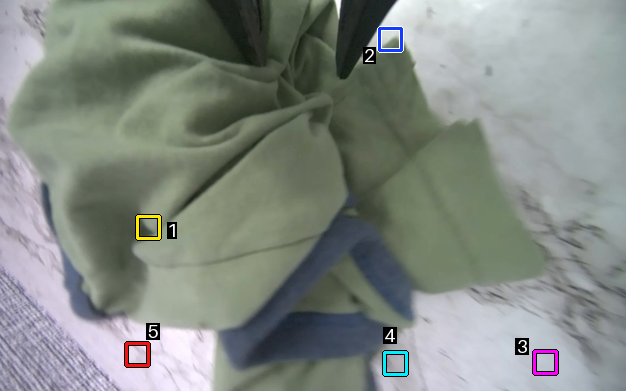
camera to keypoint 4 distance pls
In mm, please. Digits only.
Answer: 144
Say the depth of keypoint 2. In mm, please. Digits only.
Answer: 119
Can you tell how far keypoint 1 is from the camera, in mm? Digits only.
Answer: 68
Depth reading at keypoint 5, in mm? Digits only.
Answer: 236
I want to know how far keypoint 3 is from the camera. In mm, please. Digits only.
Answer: 118
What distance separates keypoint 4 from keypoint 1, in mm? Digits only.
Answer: 164
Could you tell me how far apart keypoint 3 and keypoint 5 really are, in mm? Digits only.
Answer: 342
